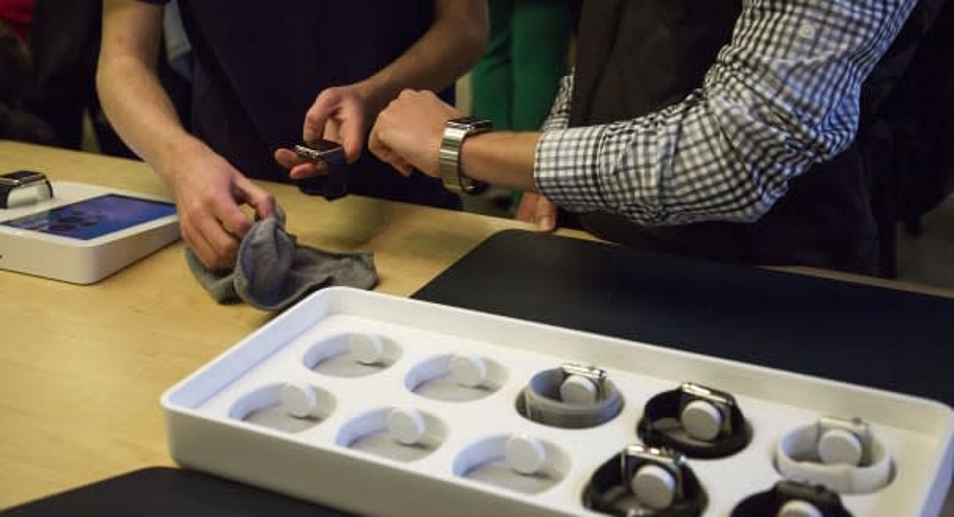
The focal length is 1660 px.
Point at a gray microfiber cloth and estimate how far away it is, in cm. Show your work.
Pixel: (281, 269)
Edge pixels: (191, 271), (373, 266)
Size in pixels = √((373 - 191)² + (271 - 266)²) = 182 px
Real size ≈ 15.5 cm
Distance = focal length × real size / size in pixels = 1660 × 15.5 / 182 = 141.4 cm
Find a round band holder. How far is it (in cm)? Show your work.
Pixel: (836, 456)
Edge pixels: (776, 448), (891, 464)
Size in pixels = √((891 - 776)² + (464 - 448)²) = 116 px
Real size ≈ 8.0 cm
Distance = focal length × real size / size in pixels = 1660 × 8.0 / 116 = 114.5 cm
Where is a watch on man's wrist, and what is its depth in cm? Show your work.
Pixel: (455, 154)
Edge pixels: (457, 190), (463, 117)
Size in pixels = √((463 - 457)² + (190 - 117)²) = 73 px
Real size ≈ 6.4 cm
Distance = focal length × real size / size in pixels = 1660 × 6.4 / 73 = 145.5 cm
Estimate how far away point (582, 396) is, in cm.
121.0
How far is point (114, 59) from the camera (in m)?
1.719
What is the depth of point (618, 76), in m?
1.531
